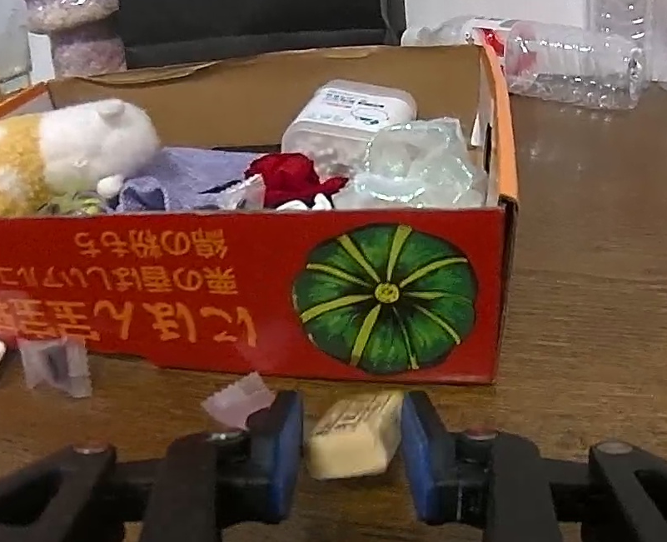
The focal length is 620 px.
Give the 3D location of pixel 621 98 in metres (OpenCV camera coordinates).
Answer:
(0.229, -0.137, 0.442)

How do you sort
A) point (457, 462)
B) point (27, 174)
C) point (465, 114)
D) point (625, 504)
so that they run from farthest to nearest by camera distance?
1. point (465, 114)
2. point (27, 174)
3. point (457, 462)
4. point (625, 504)

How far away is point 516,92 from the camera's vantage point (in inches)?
19.31

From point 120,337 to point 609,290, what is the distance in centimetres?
20.5

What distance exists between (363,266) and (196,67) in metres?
0.27

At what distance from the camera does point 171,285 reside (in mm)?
210

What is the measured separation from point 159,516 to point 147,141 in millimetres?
286

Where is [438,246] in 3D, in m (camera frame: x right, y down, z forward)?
(0.031, -0.007, 0.182)

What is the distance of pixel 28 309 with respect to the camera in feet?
0.77

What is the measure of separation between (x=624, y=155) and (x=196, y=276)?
0.31 metres

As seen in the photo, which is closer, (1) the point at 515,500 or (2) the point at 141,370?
(1) the point at 515,500

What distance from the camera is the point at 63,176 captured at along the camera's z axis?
320 millimetres

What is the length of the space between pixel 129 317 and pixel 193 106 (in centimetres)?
23.2

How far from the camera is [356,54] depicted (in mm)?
375

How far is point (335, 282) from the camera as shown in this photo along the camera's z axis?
196 mm

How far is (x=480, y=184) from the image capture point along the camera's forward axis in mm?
260

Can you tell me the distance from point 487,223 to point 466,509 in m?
0.10

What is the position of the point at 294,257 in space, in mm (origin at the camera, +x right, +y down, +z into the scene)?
(-12, -4, 193)

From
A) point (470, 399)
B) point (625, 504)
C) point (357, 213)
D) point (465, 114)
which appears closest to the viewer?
point (625, 504)

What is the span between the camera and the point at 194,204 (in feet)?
1.00

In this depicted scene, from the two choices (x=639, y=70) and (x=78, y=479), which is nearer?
(x=78, y=479)

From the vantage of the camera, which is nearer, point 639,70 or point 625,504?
point 625,504

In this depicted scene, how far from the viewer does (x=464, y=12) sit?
22.14 inches
